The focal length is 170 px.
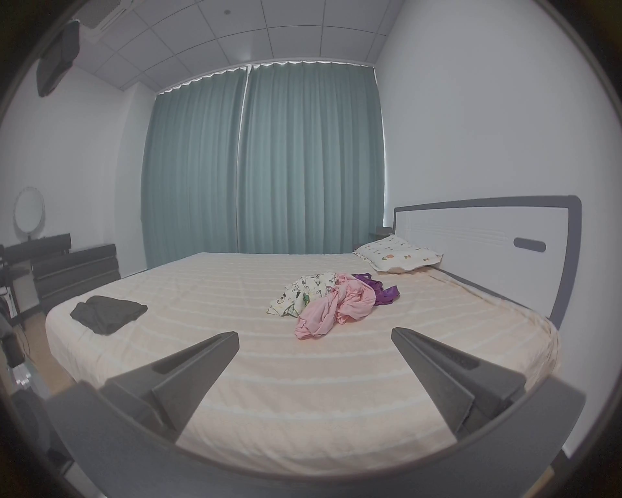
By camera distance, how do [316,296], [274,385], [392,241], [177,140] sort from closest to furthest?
[274,385]
[316,296]
[392,241]
[177,140]

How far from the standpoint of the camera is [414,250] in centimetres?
102.1

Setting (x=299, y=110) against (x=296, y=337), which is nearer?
(x=296, y=337)

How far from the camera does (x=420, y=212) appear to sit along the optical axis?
1.146 meters

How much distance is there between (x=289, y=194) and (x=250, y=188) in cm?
45.3

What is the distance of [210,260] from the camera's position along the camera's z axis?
4.102 ft

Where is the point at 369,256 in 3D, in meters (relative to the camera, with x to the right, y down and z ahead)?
(0.447, 0.051, 1.226)

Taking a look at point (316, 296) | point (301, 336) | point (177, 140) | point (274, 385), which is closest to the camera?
point (274, 385)

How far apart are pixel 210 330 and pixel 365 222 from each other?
186.0cm

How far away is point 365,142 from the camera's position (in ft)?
5.663

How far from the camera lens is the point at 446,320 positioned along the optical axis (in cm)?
44.4

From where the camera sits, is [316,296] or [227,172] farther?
[227,172]

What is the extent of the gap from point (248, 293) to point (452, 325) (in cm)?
77.1

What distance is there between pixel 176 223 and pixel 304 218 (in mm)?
1732

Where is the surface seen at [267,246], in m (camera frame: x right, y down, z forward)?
(-0.494, -0.034, 1.910)

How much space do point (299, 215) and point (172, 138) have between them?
6.990 ft

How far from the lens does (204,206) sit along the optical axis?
1837 millimetres

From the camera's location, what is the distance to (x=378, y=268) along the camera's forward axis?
0.986 metres

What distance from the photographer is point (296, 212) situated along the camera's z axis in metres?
1.855

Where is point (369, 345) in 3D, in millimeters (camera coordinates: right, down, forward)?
(154, 248, 386)

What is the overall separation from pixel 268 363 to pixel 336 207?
1738mm

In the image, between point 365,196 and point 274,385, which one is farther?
point 365,196

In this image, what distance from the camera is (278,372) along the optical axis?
30.7 centimetres
